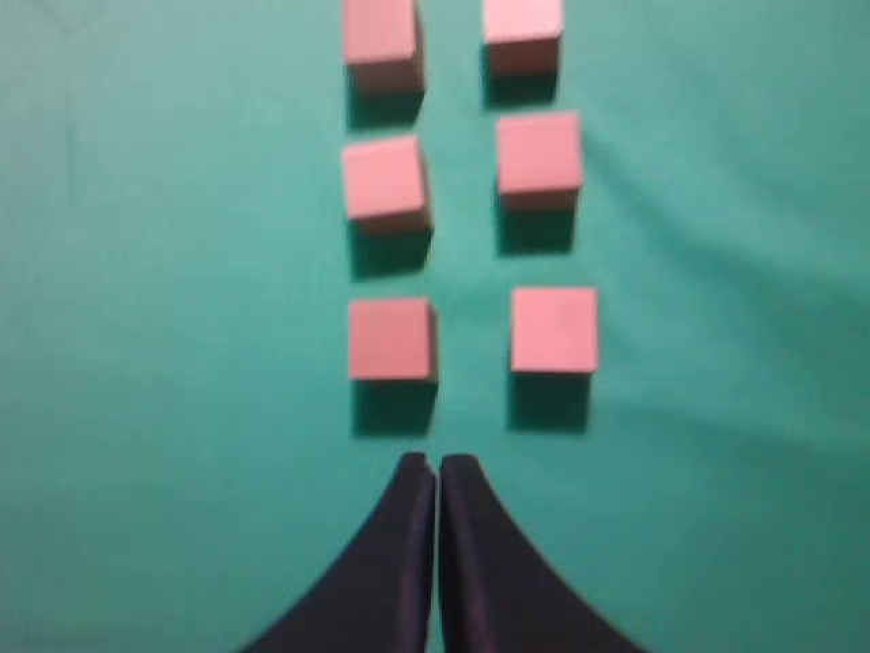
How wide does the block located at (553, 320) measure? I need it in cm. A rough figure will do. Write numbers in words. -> three centimetres
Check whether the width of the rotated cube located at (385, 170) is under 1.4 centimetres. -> no
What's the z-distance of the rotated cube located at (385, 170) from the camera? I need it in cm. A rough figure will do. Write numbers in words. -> twenty-six centimetres
